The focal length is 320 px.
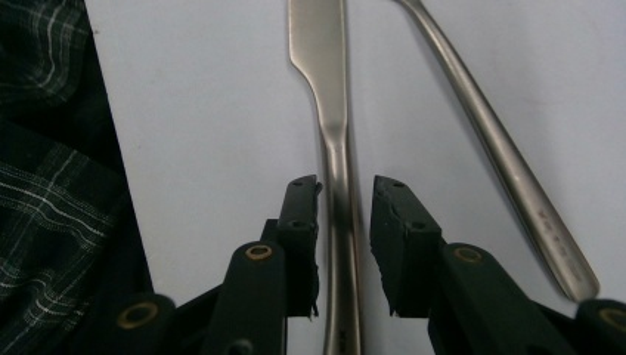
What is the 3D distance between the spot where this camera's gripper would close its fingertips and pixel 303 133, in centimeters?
2.8

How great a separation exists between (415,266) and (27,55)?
0.941ft

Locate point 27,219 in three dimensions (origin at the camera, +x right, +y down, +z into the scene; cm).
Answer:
(-16.6, 2.5, 18.5)

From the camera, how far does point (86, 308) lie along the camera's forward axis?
0.643ft

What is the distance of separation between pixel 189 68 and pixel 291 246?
0.296ft

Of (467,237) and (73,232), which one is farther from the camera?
(73,232)

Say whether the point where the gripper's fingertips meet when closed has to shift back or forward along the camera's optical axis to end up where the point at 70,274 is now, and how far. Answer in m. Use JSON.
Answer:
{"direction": "forward", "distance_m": 0.074}

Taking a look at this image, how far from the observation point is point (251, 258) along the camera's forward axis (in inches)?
2.60

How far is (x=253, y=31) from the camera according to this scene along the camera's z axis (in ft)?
0.41

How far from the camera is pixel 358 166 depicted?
0.12 meters

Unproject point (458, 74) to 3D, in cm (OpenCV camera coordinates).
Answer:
(5.4, -3.8, 11.9)

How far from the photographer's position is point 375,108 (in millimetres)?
122

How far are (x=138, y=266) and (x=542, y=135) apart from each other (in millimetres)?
219

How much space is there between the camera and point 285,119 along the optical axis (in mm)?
123

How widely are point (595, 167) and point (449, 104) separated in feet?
0.19

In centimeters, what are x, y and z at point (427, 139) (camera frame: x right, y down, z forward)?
(4.3, -1.4, 12.0)

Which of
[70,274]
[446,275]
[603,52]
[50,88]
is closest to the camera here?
[446,275]

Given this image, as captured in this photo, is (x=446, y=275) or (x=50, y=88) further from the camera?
(x=50, y=88)

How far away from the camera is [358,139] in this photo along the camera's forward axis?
0.399ft

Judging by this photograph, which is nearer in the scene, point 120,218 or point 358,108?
point 358,108

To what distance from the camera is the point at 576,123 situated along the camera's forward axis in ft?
0.39

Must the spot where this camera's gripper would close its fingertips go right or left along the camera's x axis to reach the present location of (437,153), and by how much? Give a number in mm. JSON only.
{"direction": "right", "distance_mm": 38}

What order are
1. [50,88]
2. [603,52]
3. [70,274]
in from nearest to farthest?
[603,52]
[70,274]
[50,88]

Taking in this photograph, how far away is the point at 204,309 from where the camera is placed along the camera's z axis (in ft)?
0.21

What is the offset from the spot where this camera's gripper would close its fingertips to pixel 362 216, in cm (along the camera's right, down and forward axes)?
(0.9, 0.8, 0.5)

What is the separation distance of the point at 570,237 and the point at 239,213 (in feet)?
0.40

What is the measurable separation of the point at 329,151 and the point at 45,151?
7.16 inches
